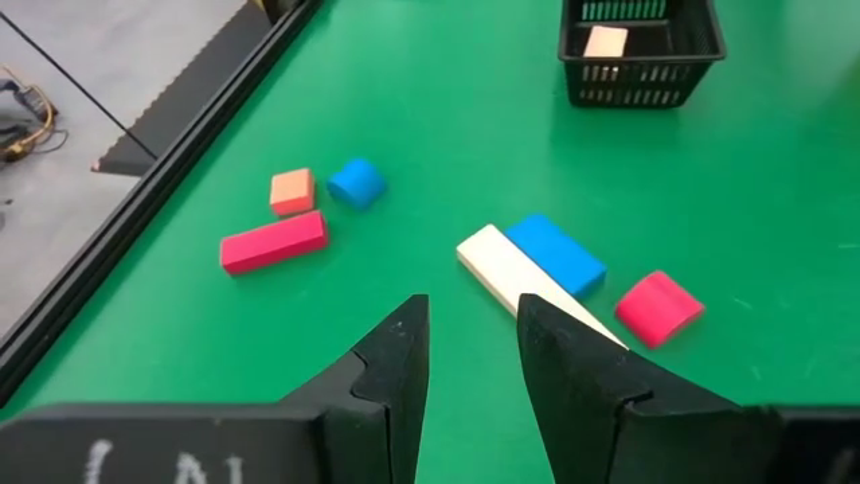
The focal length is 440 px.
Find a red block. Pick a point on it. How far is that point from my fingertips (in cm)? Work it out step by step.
Where the fingertips would meet: at (474, 322), depth ~ 11.0 cm
Red block: at (285, 239), depth ~ 30.7 cm
Forward = object depth - fingertip depth = 30.7 - 11.0 = 19.7 cm
Right of the fingertips ~ -11.5 cm
Down from the fingertips ~ -2.4 cm
Straight-line distance = sqrt(forward**2 + right**2 + down**2) = sqrt(19.7**2 + (-11.5)**2 + (-2.4)**2) = 22.9 cm
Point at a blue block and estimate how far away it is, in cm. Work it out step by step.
Location: (574, 269)
Opposite edges: (519, 223), (594, 285)
Size in pixels = sqrt((594 - 519)**2 + (285 - 223)**2) = 97 px
Actual size ~ 6.1 cm
Distance = focal length * actual size / size in pixels = 440 * 6.1 / 97 = 27.7 cm
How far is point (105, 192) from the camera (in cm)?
184.4
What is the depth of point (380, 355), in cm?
7.3
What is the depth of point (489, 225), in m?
0.286
